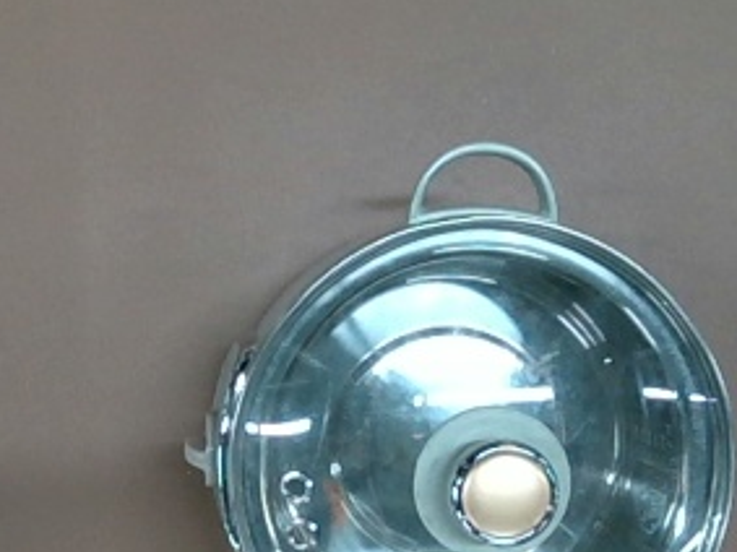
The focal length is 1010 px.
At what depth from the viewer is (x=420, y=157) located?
61.0 centimetres

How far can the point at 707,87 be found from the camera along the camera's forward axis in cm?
62.7

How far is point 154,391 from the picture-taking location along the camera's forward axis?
59.2cm

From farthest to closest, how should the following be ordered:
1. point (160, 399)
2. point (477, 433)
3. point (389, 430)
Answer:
point (160, 399) > point (389, 430) > point (477, 433)

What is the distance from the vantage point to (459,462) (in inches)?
17.66

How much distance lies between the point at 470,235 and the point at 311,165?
0.137 meters

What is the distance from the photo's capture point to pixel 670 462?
503mm

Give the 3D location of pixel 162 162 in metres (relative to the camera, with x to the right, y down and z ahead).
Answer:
(-0.121, -0.066, 0.596)

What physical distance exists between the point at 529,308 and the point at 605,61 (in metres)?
0.179

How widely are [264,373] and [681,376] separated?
7.97 inches

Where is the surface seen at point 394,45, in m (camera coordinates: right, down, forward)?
(0.014, -0.132, 0.610)

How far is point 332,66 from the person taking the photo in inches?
23.88

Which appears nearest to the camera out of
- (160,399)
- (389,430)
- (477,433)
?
(477,433)

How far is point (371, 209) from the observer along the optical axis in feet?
1.991

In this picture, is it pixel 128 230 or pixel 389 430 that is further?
pixel 128 230

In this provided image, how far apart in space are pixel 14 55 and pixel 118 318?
0.163 metres

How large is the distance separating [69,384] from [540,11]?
0.353 meters

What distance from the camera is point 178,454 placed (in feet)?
1.943

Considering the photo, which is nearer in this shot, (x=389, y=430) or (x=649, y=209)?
(x=389, y=430)

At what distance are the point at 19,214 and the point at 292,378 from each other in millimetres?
208

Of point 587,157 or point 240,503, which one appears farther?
point 587,157

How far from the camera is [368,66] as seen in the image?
60.9 centimetres

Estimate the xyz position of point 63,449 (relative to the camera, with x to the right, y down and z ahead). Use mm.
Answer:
(-183, 103, 586)
